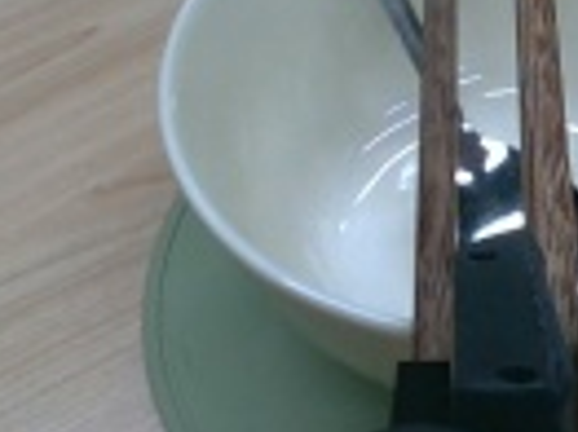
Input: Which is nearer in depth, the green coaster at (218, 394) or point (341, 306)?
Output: point (341, 306)
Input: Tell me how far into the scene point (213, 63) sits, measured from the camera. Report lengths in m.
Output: approximately 0.189 meters
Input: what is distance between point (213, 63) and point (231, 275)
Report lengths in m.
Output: approximately 0.058 meters
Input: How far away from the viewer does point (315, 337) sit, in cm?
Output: approximately 16.4 centimeters
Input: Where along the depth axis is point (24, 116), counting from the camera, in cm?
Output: approximately 27.8 centimeters
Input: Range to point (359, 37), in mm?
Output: approximately 217 millimeters
